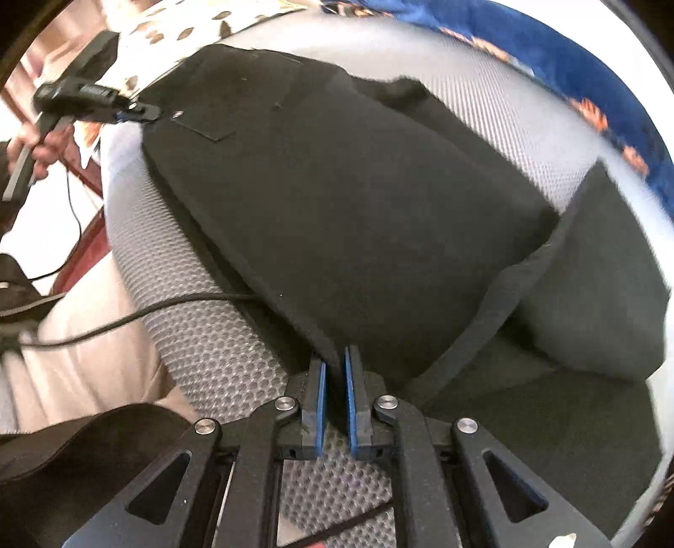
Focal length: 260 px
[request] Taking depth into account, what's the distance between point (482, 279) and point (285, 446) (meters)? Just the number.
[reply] 0.146
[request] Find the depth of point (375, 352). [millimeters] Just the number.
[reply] 138
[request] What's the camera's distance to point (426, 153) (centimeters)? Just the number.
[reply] 18.0
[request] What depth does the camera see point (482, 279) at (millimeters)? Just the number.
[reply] 147
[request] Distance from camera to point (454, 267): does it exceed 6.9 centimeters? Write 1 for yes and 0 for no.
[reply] 1
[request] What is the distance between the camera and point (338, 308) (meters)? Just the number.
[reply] 0.147
